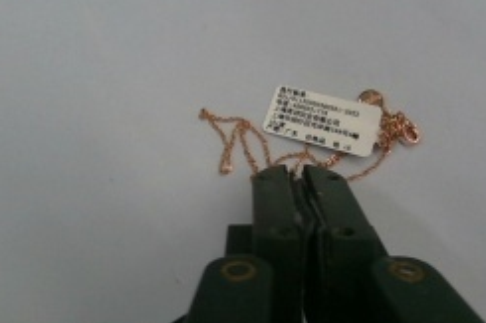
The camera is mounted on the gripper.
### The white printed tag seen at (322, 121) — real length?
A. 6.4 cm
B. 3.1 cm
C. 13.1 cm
B

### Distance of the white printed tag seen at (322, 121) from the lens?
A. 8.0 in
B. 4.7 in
B

